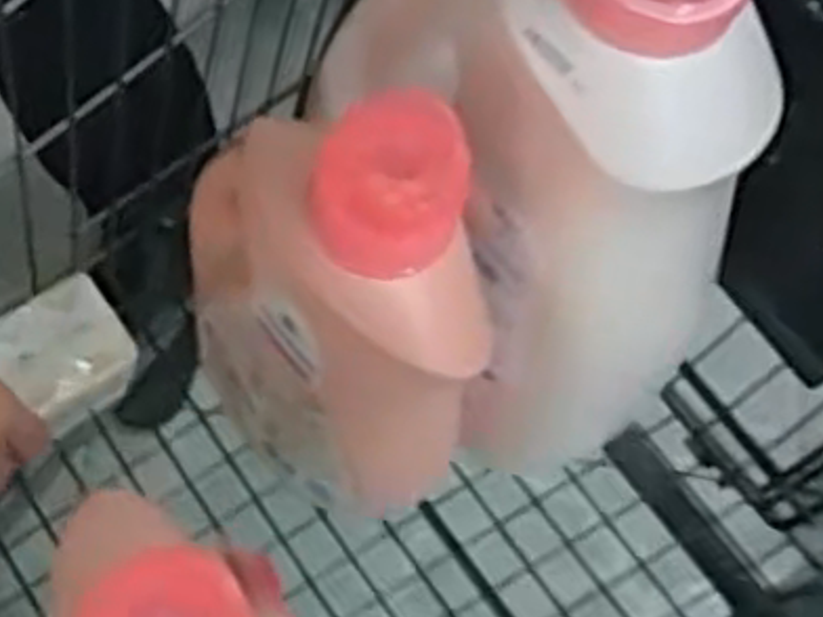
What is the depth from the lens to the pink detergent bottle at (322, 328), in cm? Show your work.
Opposite edges: (379, 94), (379, 517)
True size across the line of sight ~ 19.1 cm
Size in the image = 517 - 94 = 423 px
Focal length ~ 1370 px
Distance = focal length * true size / size in the image = 1370 * 19.1 / 423 = 61.9 cm
